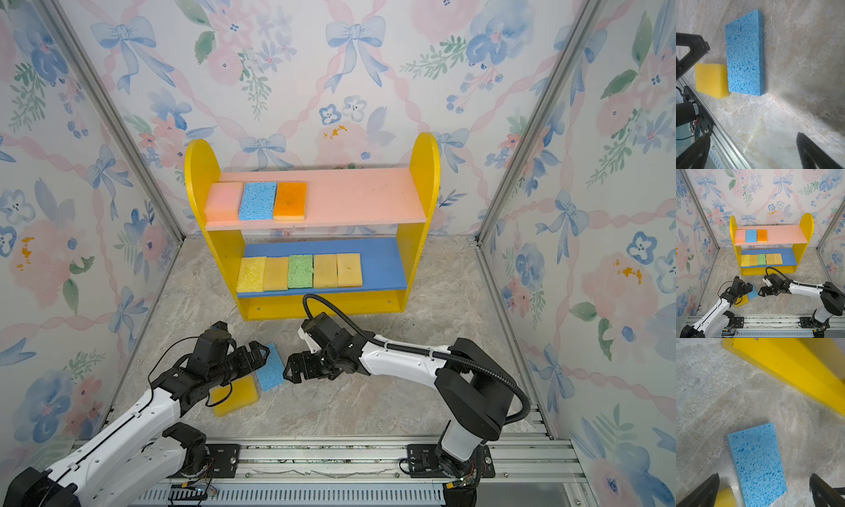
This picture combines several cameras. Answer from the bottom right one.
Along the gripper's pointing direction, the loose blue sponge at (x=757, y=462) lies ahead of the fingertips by 4 cm.
